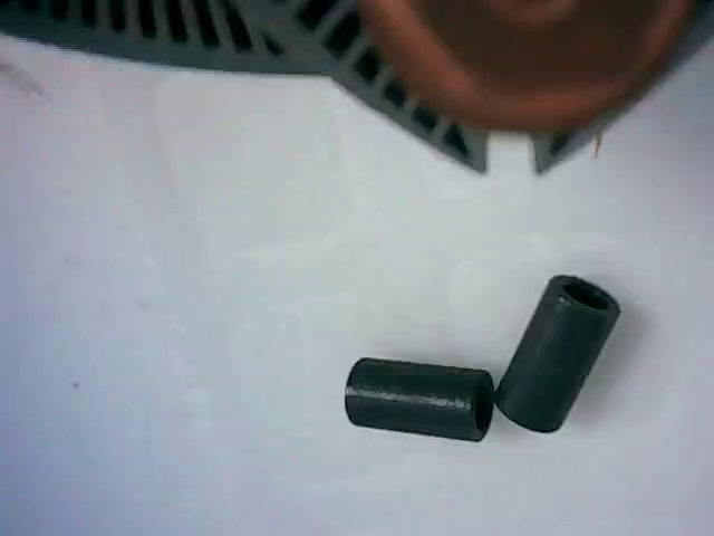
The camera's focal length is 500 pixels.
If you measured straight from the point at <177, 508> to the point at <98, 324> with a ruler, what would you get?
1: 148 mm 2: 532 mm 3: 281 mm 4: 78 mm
4
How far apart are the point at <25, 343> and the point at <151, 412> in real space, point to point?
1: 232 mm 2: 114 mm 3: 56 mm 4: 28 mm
3
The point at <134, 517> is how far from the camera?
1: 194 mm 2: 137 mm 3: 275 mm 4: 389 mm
1
